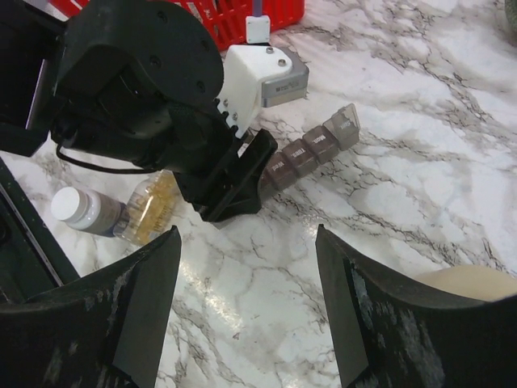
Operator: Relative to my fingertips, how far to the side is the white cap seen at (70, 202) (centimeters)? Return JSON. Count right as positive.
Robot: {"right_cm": -20.3}
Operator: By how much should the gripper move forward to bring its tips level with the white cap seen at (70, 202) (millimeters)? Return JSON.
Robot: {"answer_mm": 139}
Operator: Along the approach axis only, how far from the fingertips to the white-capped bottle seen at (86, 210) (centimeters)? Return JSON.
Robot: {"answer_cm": 13.7}
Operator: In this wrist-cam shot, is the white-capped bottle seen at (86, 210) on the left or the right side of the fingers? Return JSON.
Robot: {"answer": "left"}
